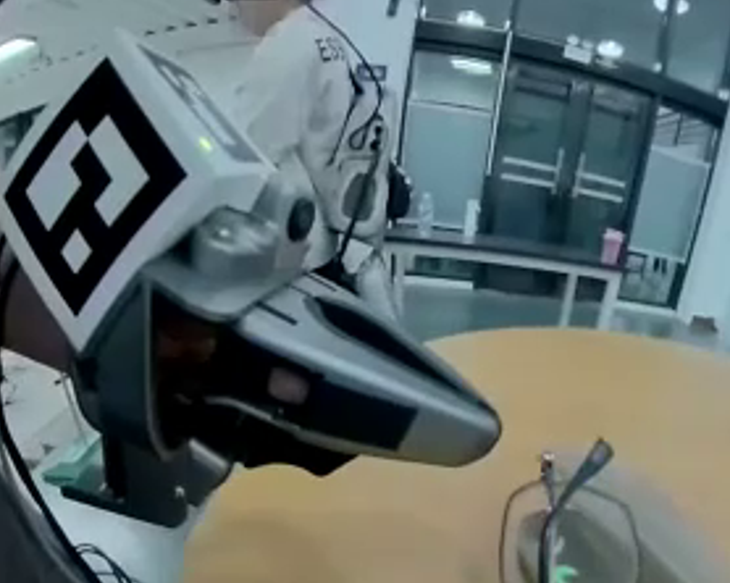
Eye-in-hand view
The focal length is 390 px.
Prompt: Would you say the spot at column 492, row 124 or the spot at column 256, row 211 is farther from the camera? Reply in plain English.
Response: Between the spot at column 492, row 124 and the spot at column 256, row 211, the greater distance from the camera belongs to the spot at column 492, row 124.

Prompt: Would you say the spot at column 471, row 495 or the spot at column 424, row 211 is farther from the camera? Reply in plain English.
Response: Between the spot at column 471, row 495 and the spot at column 424, row 211, the greater distance from the camera belongs to the spot at column 424, row 211.

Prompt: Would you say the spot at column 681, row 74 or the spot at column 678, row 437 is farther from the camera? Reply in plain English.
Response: Between the spot at column 681, row 74 and the spot at column 678, row 437, the greater distance from the camera belongs to the spot at column 681, row 74.

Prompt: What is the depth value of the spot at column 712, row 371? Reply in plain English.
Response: From the viewpoint of this photo, the spot at column 712, row 371 is 46.7 centimetres away.

